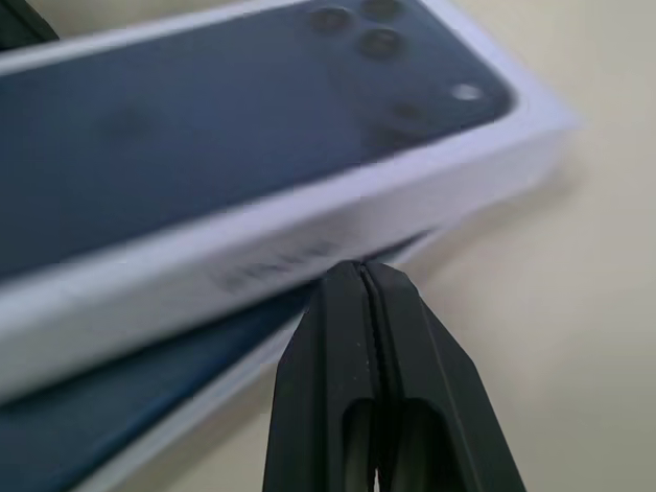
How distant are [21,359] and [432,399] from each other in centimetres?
8.6

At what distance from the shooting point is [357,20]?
0.12m

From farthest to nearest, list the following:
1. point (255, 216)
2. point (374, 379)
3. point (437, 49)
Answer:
point (437, 49), point (255, 216), point (374, 379)

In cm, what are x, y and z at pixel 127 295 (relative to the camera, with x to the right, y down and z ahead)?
(-4.0, 1.0, 8.2)

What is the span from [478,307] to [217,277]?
79 millimetres

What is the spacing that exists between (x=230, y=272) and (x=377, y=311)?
33mm

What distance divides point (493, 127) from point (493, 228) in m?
0.04

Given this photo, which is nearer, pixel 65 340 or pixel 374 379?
pixel 374 379

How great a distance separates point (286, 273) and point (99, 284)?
0.126 ft

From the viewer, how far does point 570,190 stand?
0.14 m

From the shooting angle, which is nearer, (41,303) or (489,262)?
(41,303)

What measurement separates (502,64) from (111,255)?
11.2 cm

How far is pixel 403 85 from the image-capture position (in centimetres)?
10.7

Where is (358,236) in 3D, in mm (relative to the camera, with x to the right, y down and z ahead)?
(7, -2, 97)

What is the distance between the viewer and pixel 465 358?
0.219ft

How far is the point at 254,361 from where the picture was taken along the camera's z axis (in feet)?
0.32

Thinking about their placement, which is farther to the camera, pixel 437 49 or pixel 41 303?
pixel 437 49

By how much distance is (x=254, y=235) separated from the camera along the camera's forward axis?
8.3 cm

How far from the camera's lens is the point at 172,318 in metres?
0.09

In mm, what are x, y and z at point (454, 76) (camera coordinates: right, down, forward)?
(34, -45, 109)

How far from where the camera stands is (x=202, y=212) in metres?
0.09

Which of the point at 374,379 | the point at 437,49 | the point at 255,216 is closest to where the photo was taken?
the point at 374,379

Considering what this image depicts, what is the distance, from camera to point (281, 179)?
8.9 cm
